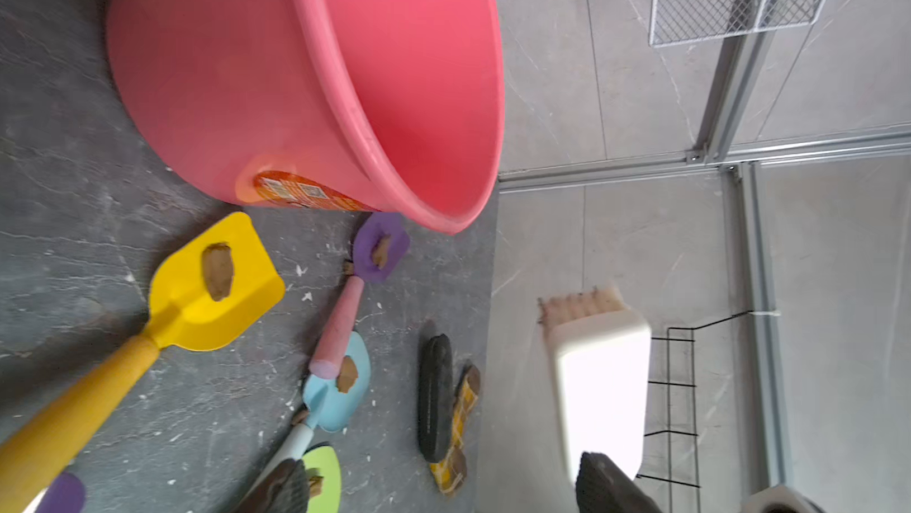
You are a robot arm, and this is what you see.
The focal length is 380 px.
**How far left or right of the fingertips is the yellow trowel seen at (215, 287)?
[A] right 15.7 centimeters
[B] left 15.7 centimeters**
[B] left 15.7 centimeters

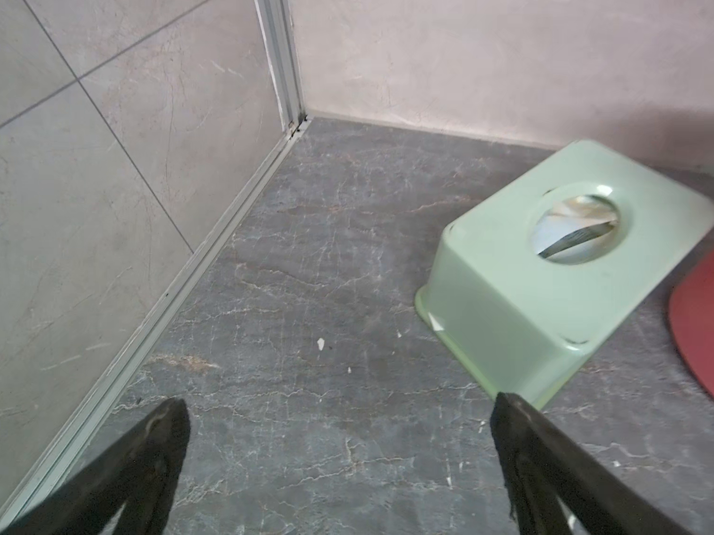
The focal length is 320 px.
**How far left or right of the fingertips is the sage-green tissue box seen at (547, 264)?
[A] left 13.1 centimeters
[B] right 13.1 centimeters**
[B] right 13.1 centimeters

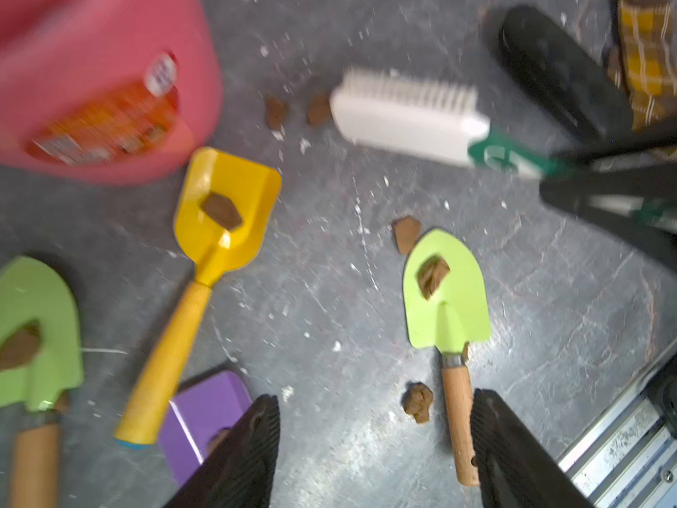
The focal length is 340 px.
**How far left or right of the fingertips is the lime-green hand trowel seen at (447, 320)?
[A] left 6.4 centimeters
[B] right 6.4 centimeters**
[B] right 6.4 centimeters

